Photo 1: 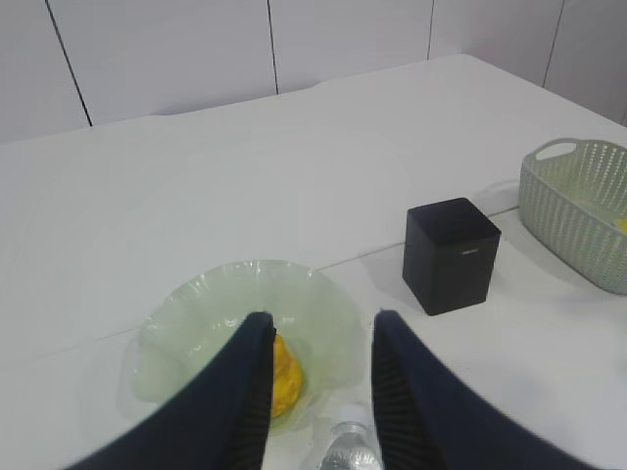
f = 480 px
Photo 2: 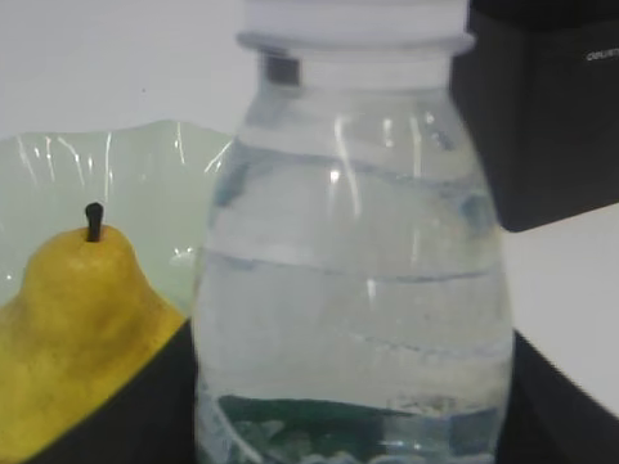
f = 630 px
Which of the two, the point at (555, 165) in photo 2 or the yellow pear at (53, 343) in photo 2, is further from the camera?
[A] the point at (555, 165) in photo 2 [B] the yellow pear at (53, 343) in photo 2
[A]
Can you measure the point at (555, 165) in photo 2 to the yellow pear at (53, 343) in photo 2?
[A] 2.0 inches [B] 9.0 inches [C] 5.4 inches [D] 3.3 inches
[B]
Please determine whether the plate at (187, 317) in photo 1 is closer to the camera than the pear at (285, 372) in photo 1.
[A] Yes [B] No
[B]
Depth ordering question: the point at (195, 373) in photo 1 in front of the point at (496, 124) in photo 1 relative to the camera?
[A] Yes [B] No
[A]
